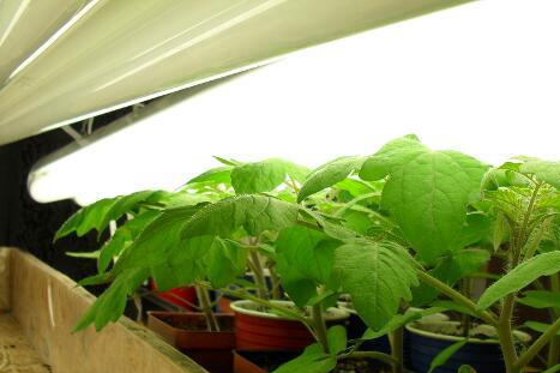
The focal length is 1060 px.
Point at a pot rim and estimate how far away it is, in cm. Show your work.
Location: (262, 314)
Opposite edges: (230, 306), (348, 316)
Span in the image = sqrt((348 - 230)^2 + (316 - 306)^2) = 118 px
Physical span: about 8.2 cm
Distance = focal length * physical span / span in the image = 1060 * 8.2 / 118 = 73.7 cm
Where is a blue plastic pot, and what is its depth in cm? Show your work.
Location: (465, 355)
Opposite edges: (409, 346), (504, 364)
Span in the image = sqrt((504 - 409)^2 + (364 - 346)^2) = 97 px
Physical span: about 6.0 cm
Distance = focal length * physical span / span in the image = 1060 * 6.0 / 97 = 65.6 cm
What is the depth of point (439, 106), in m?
0.427
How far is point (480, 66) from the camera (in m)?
0.388
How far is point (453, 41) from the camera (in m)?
0.376
